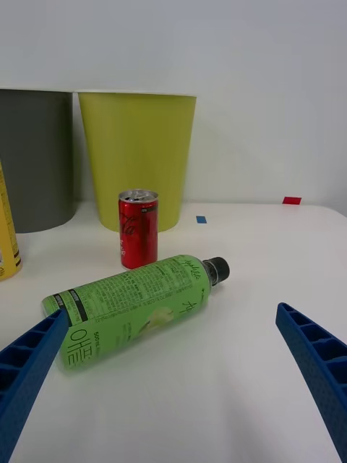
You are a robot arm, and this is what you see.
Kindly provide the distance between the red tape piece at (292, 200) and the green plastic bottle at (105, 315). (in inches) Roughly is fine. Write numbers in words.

twenty-three inches

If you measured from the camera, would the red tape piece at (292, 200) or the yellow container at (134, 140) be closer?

the yellow container

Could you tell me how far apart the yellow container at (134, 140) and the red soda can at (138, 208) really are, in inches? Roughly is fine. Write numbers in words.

five inches

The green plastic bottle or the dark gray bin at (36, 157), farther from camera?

the dark gray bin

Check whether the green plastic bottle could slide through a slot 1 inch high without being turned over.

no

